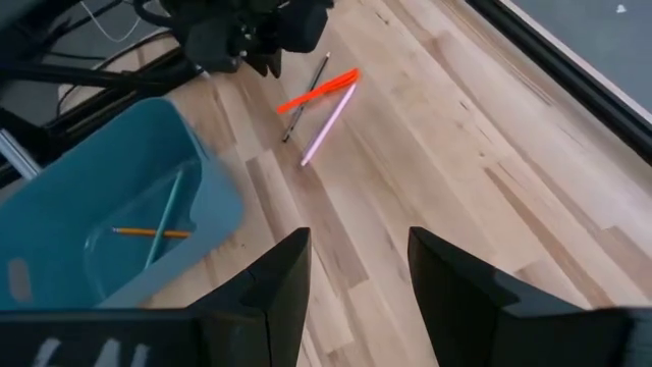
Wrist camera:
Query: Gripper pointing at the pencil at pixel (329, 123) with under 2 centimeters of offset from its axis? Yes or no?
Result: no
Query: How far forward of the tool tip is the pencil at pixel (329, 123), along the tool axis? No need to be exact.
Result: 38 centimeters
